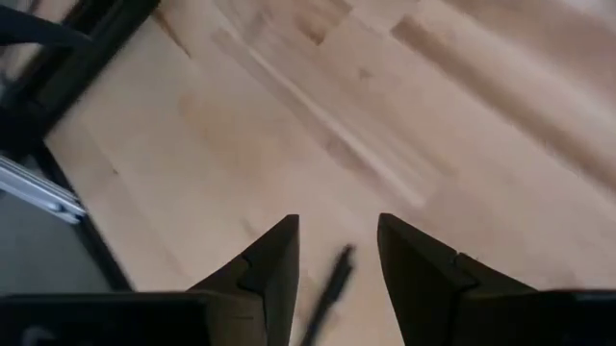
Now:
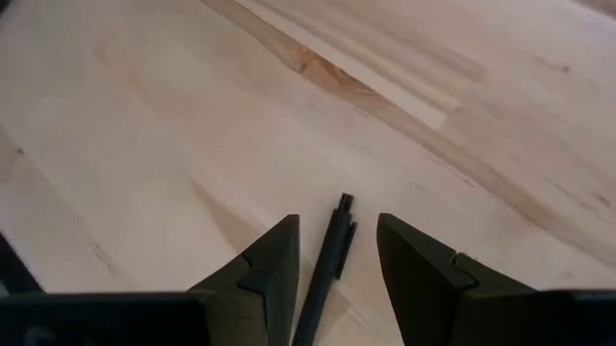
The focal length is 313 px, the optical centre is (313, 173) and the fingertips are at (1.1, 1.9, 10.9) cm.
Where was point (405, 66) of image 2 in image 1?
[401, 157]
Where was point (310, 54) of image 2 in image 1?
[336, 138]
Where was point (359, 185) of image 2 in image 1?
[359, 239]
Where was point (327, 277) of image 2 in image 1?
[330, 300]
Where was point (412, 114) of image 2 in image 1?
[401, 193]
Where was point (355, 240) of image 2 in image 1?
[353, 276]
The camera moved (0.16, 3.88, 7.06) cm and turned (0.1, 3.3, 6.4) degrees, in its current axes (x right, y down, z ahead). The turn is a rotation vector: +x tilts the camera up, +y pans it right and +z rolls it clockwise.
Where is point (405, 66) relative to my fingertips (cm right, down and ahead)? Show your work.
Match in image 1: (401, 157)
Lens distortion: small
Without the rotation = (401, 157) rotated by (-0.1, -3.3, -6.4) degrees = (380, 149)
Shift in y = 149 − 66 = 83 px
Pixels from centre = 149 − 173 = -24 px
Depth = (focal length × move down − pixels from centre × move ahead) ÷ shift = (313 × 3.88 − (-24) × 7.06) ÷ 83 = (1214.44 − (-169.44)) ÷ 83 = 1383.88 ÷ 83 = 16.7 cm
Right of the camera = (x − centre x) × depth ÷ focal length = (405 − 313) × 16.7 ÷ 313 = 4.9 cm
Down from the camera = (y − centre y) × depth ÷ focal length = (66 − 173) × 16.7 ÷ 313 = -5.7 cm
From the fingertips = (right, down, depth) − fingertips = (4.9, -5.7, 16.7) − (1.1, 1.9, 10.9) = (3.8, -7.6, 5.8) cm
Between the fingers? no
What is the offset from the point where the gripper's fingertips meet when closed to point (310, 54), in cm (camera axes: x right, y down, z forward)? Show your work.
Match in image 1: (336, 138)
Lens distortion: small
Without the rotation = (336, 138) rotated by (-0.1, -3.3, -6.4) degrees = (314, 137)
Shift in y = 137 − 54 = 83 px
Pixels from centre = 137 − 173 = -36 px
Depth = (focal length × move down − pixels from centre × move ahead) ÷ shift = (313 × 3.88 − (-36) × 7.06) ÷ 83 = (1214.44 − (-254.16)) ÷ 83 = 1468.6 ÷ 83 = 17.7 cm
Right of the camera = (x − centre x) × depth ÷ focal length = (310 − 313) × 17.7 ÷ 313 = -0.2 cm
Down from the camera = (y − centre y) × depth ÷ focal length = (54 − 173) × 17.7 ÷ 313 = -6.7 cm
From the fingertips = (right, down, depth) − fingertips = (-0.2, -6.7, 17.7) − (1.1, 1.9, 10.9) = (-1.3, -8.6, 6.8) cm
Between the fingers? no
